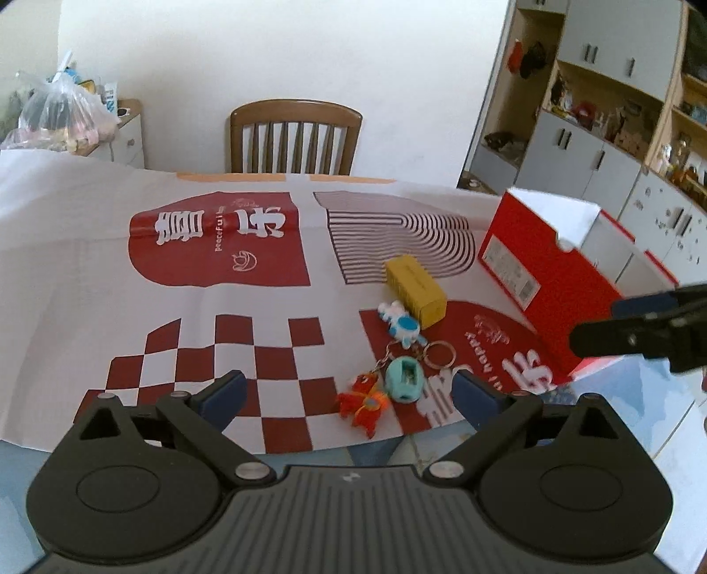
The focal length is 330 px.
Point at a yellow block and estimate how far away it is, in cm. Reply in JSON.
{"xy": [423, 297], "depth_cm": 30.1}
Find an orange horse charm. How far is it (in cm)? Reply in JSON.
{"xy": [364, 401], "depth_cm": 22.9}
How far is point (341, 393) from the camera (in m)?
0.236
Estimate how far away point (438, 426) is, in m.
0.237
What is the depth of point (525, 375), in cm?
28.6
